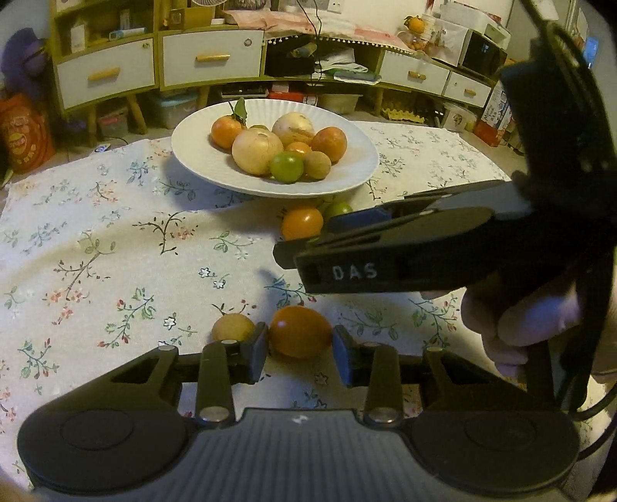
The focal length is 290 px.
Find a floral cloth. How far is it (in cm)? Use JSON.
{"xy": [96, 251], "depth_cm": 18.9}
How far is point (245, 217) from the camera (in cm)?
24.0
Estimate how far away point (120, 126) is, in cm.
86.4
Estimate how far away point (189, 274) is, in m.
0.200
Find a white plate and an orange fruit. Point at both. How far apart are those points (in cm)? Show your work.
White plate: pixel (193, 154), depth ≈ 24.2 cm
Orange fruit: pixel (300, 331), depth ≈ 14.3 cm
Offset across the image ≈ 16.9 cm
Depth offset = 24.2 - 14.3 = 9.9 cm
Distance = √(offset across the image² + depth offset²) = √(16.9² + 9.9²) = 19.6 cm
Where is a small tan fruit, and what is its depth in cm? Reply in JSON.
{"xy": [232, 327], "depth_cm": 15.4}
